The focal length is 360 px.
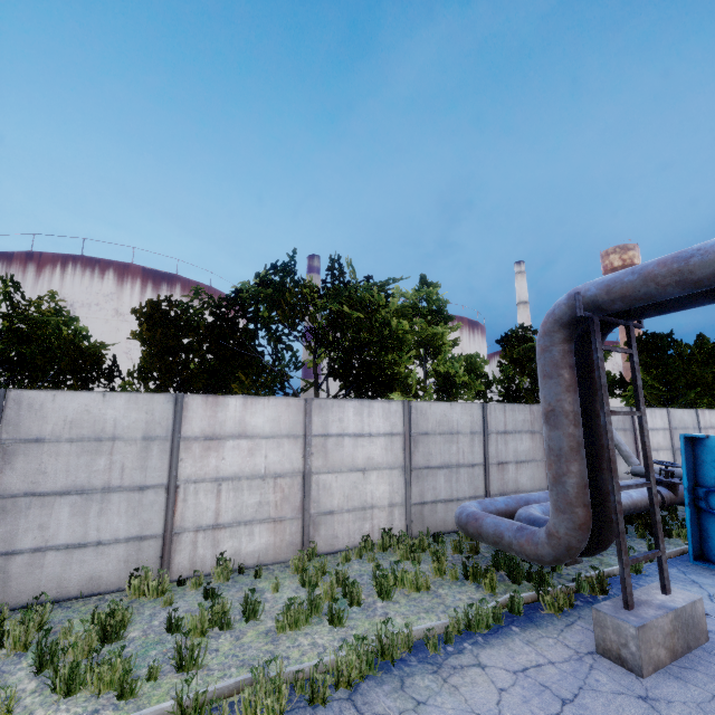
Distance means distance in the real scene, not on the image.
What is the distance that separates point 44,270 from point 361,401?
72.7m

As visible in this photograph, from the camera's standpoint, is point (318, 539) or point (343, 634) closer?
point (343, 634)

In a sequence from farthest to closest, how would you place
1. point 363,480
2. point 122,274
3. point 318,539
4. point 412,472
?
point 122,274 → point 412,472 → point 363,480 → point 318,539

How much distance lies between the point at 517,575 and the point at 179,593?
6489 mm

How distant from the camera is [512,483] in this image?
11539mm

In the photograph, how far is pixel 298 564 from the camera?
7574 mm

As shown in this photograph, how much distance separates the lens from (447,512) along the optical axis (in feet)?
33.7

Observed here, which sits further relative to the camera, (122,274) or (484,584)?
(122,274)

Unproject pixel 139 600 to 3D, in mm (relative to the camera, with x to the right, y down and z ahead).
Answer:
(-3926, 4368, 6426)

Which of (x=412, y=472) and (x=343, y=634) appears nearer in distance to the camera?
(x=343, y=634)

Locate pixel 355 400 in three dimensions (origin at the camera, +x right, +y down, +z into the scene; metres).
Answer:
(-0.04, 1.15, 9.57)

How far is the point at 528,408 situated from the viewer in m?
12.3

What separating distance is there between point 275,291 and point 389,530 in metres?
8.21

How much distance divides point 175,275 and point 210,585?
71608 millimetres

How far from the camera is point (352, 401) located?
31.2ft

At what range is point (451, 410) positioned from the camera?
424 inches

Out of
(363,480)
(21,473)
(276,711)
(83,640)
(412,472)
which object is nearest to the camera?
(276,711)

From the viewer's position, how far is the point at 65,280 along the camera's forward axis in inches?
2323

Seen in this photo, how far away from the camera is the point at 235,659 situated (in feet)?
15.8

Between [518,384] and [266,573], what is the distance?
18025 millimetres

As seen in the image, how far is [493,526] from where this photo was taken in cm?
689

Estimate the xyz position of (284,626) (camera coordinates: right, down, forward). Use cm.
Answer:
(-110, 406, 540)

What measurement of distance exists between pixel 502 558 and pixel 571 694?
354cm
